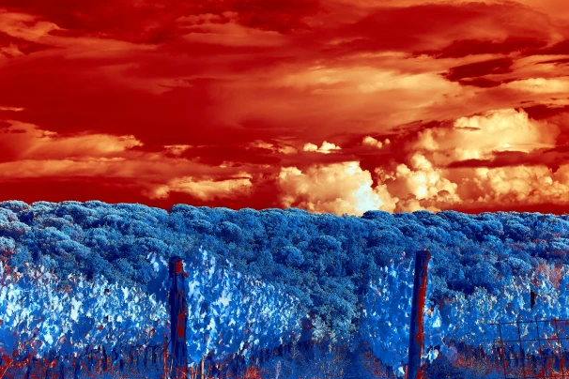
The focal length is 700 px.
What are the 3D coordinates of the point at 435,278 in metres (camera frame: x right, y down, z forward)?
(5.24, 3.09, 24.36)

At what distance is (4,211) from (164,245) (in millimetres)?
13790

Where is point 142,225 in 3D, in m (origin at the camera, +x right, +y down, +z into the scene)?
(-6.64, 1.69, 33.14)

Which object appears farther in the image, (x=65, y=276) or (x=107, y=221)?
(x=107, y=221)

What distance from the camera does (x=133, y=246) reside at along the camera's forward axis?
89.9 ft

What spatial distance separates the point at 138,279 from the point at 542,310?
13.0 meters

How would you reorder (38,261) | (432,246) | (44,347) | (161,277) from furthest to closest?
(432,246)
(38,261)
(161,277)
(44,347)

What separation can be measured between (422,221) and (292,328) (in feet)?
82.4

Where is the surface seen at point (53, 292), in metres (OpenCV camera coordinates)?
(-5.99, 2.67, 18.52)

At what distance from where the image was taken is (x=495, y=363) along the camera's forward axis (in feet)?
59.7

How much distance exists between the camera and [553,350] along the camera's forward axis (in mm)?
17695

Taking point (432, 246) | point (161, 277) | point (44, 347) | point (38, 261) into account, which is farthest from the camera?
point (432, 246)

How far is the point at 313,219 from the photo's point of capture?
4008 cm

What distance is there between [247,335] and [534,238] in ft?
76.3

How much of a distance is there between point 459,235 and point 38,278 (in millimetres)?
24144

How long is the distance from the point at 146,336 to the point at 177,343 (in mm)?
5027

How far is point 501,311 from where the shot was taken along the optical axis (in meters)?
19.5

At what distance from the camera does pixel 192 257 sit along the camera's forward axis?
18612 millimetres

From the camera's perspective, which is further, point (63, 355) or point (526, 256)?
point (526, 256)

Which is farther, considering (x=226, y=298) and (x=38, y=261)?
(x=38, y=261)

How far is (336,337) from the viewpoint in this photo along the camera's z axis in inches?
814

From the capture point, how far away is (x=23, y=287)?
1855 centimetres

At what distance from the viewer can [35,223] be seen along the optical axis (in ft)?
111
